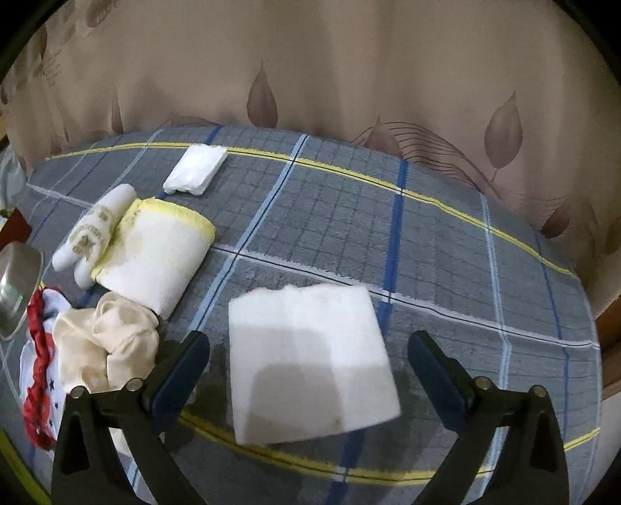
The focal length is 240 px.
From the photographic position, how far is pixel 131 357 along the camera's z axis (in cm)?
8.5

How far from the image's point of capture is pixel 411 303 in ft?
0.474

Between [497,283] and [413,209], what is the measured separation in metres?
0.102

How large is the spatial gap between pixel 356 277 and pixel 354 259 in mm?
15

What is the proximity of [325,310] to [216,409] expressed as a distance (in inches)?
3.04

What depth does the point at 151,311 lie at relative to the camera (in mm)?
112

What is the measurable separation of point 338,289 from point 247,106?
0.237 m

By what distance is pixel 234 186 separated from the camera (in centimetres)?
19.7

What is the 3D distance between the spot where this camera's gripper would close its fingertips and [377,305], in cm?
4.4

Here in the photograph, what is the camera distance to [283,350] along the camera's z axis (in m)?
0.096

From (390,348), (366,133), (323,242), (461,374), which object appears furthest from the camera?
(366,133)

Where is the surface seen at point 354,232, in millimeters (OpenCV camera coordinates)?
(34, -23, 175)

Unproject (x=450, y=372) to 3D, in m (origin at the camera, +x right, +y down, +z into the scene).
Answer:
(0.051, 0.040, 0.069)

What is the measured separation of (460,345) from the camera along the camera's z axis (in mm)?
128

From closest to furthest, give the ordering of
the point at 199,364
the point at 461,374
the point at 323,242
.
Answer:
the point at 461,374
the point at 199,364
the point at 323,242

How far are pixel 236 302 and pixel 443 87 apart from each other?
251mm

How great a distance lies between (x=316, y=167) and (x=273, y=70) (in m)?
0.117

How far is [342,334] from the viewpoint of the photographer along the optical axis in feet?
0.338

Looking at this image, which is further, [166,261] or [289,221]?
[289,221]

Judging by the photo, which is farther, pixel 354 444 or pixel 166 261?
pixel 166 261

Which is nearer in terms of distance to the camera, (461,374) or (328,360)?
(461,374)

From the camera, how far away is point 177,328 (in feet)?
0.408

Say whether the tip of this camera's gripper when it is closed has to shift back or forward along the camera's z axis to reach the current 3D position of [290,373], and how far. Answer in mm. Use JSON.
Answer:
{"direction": "back", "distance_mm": 38}

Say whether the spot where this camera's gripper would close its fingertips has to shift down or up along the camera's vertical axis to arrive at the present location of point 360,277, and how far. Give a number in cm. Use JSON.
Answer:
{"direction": "up", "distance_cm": 2.7}

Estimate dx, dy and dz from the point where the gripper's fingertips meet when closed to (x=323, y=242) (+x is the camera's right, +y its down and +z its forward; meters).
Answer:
(0.009, -0.051, 0.038)

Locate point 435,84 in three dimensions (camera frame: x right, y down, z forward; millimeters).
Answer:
(120, -170, 155)

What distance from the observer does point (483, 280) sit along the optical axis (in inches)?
6.28
